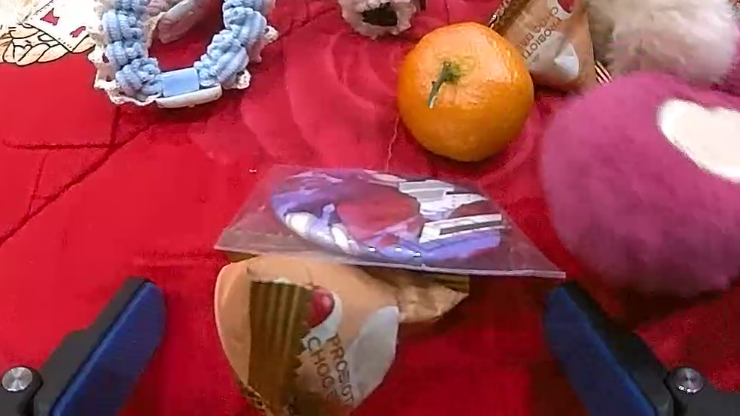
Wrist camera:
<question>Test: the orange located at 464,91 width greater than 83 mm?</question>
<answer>no</answer>
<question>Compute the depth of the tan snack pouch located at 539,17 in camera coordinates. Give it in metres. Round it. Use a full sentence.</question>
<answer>Relative to the camera, the tan snack pouch located at 539,17 sits at a depth of 0.14 m.</answer>
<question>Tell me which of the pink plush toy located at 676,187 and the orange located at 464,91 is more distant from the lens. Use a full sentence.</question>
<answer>Between the pink plush toy located at 676,187 and the orange located at 464,91, the one lying at greater depth is the orange.</answer>
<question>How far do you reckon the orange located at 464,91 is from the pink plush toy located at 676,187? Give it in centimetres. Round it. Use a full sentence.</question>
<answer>The 3D distance between the orange located at 464,91 and the pink plush toy located at 676,187 comes to 6 cm.</answer>
